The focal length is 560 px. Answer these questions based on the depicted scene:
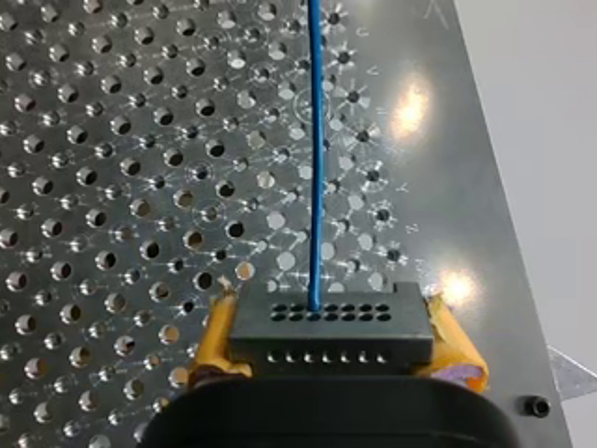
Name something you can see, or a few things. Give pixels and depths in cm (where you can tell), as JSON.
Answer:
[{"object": "black connector", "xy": [333, 336], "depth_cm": 10.8}, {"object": "blue cable", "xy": [314, 140]}]

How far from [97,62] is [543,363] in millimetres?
256

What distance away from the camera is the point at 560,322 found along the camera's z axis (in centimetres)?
28.4

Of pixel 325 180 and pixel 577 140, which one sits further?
pixel 577 140

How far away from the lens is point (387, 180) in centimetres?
27.2

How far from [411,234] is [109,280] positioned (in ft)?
0.47

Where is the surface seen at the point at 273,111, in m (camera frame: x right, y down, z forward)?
(-0.012, -0.055, 0.274)

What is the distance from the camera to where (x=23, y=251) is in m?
0.26

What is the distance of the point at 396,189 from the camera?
271 millimetres

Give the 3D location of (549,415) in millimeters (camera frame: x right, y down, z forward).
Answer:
(120, 91, 262)

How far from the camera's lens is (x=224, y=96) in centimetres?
27.2

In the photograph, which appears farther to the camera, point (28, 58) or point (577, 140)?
point (577, 140)

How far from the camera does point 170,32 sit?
0.28 metres

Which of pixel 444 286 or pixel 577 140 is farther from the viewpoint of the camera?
pixel 577 140

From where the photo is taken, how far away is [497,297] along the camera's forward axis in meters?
0.27

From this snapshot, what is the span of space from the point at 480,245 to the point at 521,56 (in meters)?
0.10

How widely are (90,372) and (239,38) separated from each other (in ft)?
0.56

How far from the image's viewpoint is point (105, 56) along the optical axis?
0.892 ft
